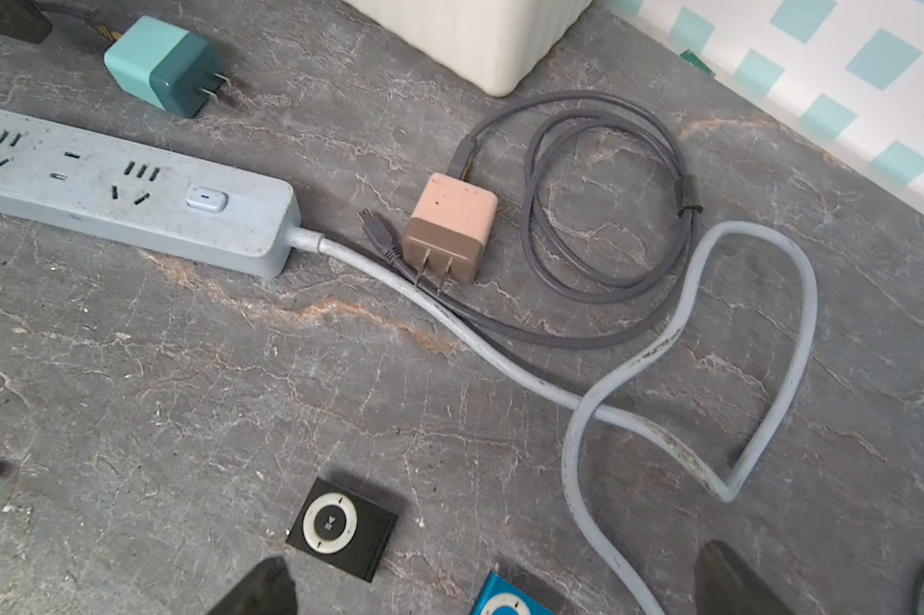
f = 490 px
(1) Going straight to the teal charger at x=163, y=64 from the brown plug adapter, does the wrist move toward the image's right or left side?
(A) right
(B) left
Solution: (B) left
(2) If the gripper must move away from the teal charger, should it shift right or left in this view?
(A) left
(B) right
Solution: (B) right
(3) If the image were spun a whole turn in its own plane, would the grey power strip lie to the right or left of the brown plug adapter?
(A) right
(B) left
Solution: (B) left
